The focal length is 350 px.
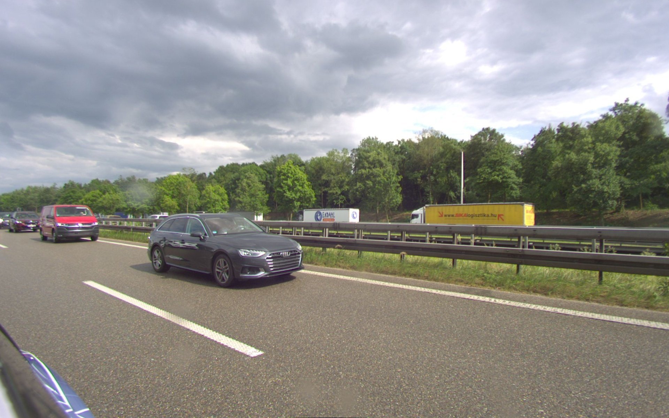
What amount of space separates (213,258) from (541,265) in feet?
20.7

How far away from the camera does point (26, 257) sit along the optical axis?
39.9ft

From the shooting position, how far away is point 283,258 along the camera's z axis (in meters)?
7.30

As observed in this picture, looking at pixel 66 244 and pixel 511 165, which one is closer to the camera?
pixel 66 244

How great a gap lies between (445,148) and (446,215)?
23.2 m

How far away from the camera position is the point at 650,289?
17.9 feet

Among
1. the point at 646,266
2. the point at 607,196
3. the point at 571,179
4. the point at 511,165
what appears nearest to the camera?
the point at 646,266

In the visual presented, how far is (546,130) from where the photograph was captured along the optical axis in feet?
172

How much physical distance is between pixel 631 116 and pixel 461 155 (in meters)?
23.7

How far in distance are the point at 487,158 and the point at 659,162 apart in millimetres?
19426

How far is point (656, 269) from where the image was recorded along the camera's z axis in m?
5.55

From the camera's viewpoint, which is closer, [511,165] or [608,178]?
[608,178]

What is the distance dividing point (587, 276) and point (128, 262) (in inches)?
465

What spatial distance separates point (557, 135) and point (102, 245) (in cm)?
5561

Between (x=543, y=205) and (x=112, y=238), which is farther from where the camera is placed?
(x=543, y=205)

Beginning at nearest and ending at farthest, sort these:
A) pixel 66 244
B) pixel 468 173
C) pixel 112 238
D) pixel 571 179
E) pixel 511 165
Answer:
pixel 66 244
pixel 112 238
pixel 571 179
pixel 511 165
pixel 468 173

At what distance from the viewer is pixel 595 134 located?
41.7m

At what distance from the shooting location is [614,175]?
3757 cm

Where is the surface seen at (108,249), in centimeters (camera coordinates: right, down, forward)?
(-939, 173, 1475)

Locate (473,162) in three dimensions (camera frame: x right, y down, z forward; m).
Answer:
(23.81, -7.30, 57.60)

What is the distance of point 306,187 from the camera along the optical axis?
2138 inches

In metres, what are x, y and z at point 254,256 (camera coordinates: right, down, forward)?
(-1.51, 0.96, 7.02)

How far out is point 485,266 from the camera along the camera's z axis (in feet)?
26.7
